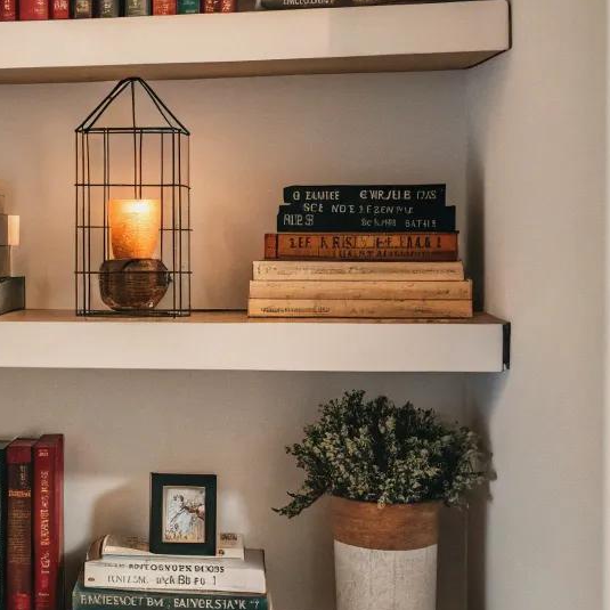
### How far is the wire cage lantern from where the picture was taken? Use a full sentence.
Relative to the camera, the wire cage lantern sits at a depth of 6.2 ft.

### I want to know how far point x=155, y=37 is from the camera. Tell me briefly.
Point x=155, y=37 has a depth from the camera of 6.0 ft.

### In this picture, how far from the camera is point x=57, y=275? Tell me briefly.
The camera is separated from point x=57, y=275 by 6.7 ft.

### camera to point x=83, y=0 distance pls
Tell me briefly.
The distance from the camera to point x=83, y=0 is 6.1 ft.

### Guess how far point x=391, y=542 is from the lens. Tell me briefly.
The picture puts point x=391, y=542 at a depth of 5.9 ft.

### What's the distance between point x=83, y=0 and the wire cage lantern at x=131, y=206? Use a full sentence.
The straight-line distance between point x=83, y=0 and the wire cage lantern at x=131, y=206 is 0.8 ft.

